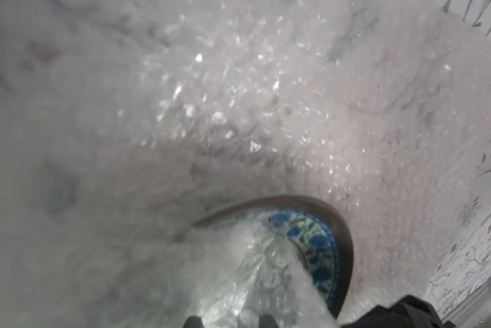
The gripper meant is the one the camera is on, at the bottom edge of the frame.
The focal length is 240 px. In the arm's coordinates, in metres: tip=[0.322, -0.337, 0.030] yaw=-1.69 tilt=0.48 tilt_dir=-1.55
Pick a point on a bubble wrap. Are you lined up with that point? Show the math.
Bubble wrap: at (117, 104)
Going straight down, the gripper lands at: (232, 309)
Offset right in the image ≈ -0.029 m
Offset up in the image ≈ 0.077 m
Image right, in the arm's axes = (cos(yaw), sin(yaw)) = (cos(-1.69), sin(-1.69)) = (-0.119, -0.993)
Image up, in the arm's axes = (-sin(yaw), cos(yaw)) = (0.993, -0.119)
Move = offset right · image right + offset up · image up = -0.029 · (-0.119, -0.993) + 0.077 · (0.993, -0.119) = (0.080, 0.020) m
Target = tip + move = (0.322, -0.337) + (0.080, 0.020) = (0.402, -0.317) m
Distance to move = √(0.080² + 0.020²) = 0.082 m
Lined up (within 0.02 m)? 0.082 ≥ 0.02, so no
